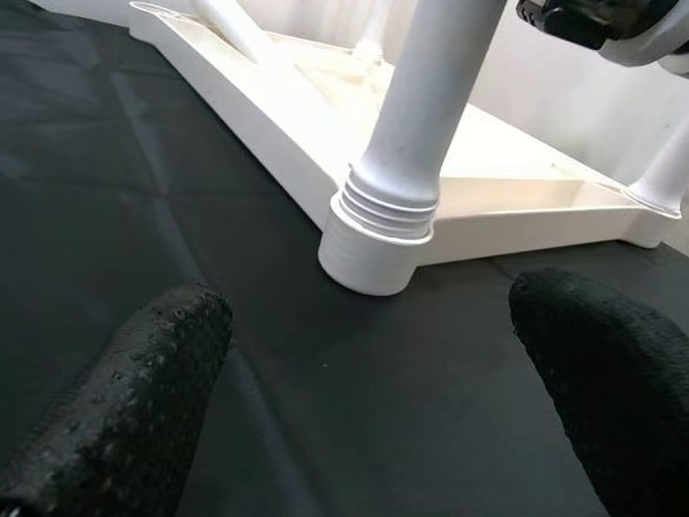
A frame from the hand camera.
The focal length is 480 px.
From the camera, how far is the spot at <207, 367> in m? 0.083
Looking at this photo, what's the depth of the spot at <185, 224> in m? 0.233
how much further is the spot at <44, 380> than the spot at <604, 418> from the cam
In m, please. 0.066
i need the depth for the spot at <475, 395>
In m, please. 0.190
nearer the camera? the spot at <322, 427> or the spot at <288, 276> spot at <322, 427>
